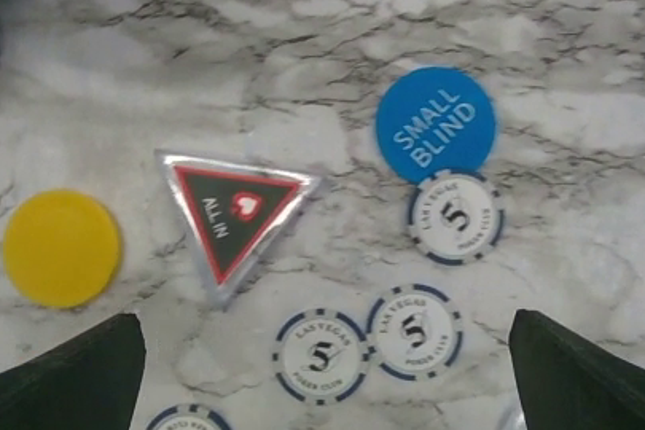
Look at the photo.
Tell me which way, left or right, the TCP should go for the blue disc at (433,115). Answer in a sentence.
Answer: Aligning the TCP with the blue disc at (433,115) requires a shift to the right.
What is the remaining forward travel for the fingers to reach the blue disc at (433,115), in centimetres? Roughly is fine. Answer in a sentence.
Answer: Along the gripper's pointing direction, the blue disc at (433,115) lies ahead of the fingertips by 13 cm.
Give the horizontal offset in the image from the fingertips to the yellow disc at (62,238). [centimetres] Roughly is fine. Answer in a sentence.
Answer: Laterally, the yellow disc at (62,238) lies away from the gripper tips by 11 cm left.
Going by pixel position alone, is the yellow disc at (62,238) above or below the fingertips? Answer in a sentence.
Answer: In the picture, the yellow disc at (62,238) is above the fingertips.
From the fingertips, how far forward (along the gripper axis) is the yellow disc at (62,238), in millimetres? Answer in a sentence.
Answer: Looking down the gripper's axis, the fingertips are behind the yellow disc at (62,238) by 91 mm.
